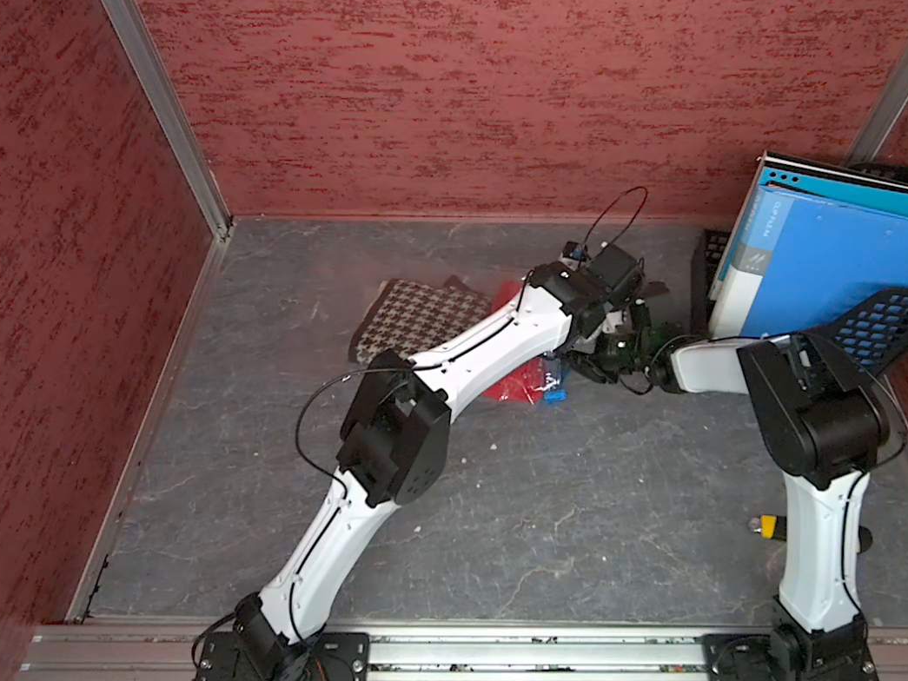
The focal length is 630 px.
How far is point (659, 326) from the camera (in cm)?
85.4
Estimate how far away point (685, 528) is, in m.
0.867
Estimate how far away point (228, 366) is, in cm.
102.6
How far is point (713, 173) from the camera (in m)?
1.166
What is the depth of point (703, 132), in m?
1.095
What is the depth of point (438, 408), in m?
0.554
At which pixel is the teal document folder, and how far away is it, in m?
(776, 174), 0.876 m
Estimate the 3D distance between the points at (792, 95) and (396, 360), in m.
0.835
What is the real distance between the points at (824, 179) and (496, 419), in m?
0.584
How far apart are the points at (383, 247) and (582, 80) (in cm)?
47.3
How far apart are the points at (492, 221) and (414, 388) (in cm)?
68.3
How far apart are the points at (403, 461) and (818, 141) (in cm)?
95.4
